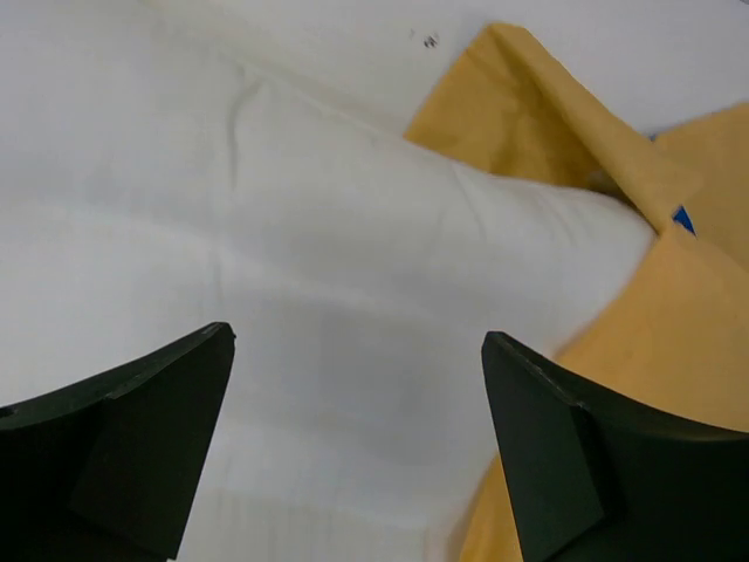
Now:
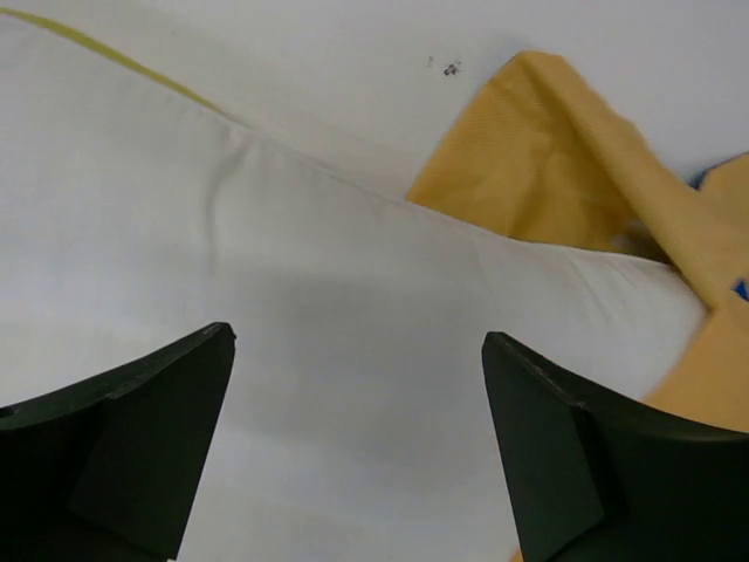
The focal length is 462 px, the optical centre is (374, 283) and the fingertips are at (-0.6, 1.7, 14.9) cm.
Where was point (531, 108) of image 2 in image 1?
[501, 75]
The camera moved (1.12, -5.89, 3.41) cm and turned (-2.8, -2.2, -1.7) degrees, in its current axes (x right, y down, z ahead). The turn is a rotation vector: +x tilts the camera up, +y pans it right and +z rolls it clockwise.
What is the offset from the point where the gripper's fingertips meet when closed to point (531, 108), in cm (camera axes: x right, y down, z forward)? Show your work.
Match in image 1: (501, 75)
Lens distortion: small
Without the rotation = (501, 75) rotated by (2.8, 2.2, 1.7) degrees = (530, 49)
Disparity in y = 49 - 108 = -59 px
Pixels from centre = 49 - 283 = -234 px
Depth = (focal length * move down - pixels from centre * move ahead) / disparity = (462 * (-5.89) - (-234) * 3.41) / (-59) = (-2721.18 - (-797.94)) / (-59) = -1923.24 / (-59) = 32.6 cm
Right of the camera = (x - centre x) * depth / focal length = (531 - 374) * 32.6 / 462 = 11.1 cm
Down from the camera = (y - centre y) * depth / focal length = (108 - 283) * 32.6 / 462 = -12.3 cm
Offset = (right, down, depth) - fingertips = (11.1, -12.3, 32.6) - (-0.6, 1.7, 14.9) = (11.7, -14.0, 17.7) cm
Between the fingers? no
